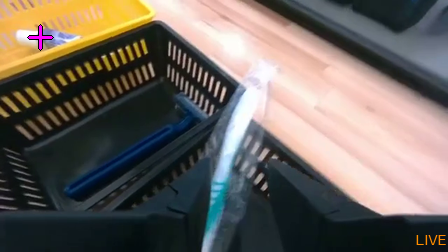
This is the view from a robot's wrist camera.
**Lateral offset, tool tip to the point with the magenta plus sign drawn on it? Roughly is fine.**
Close to 18 cm to the left.

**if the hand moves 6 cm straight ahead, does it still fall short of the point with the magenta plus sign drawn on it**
Yes

